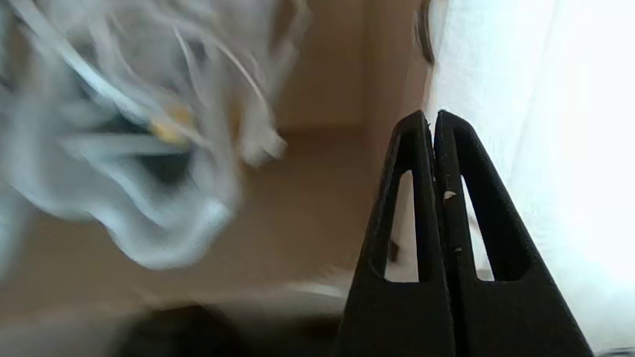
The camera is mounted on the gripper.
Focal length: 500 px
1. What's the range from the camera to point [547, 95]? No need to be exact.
I'd say 36 centimeters.
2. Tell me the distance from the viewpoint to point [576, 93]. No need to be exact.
Somewhere near 36 centimeters.
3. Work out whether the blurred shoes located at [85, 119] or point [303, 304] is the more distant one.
Farther: point [303, 304]
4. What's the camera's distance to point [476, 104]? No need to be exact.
The camera is 36 centimeters from point [476, 104].
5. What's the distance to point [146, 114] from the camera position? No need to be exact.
It's roughly 22 centimeters from the lens.
